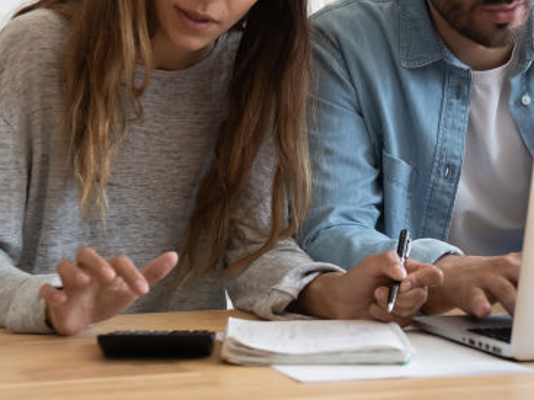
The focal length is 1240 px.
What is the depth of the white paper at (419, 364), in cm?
110.2
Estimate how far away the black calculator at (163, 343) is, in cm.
110.8
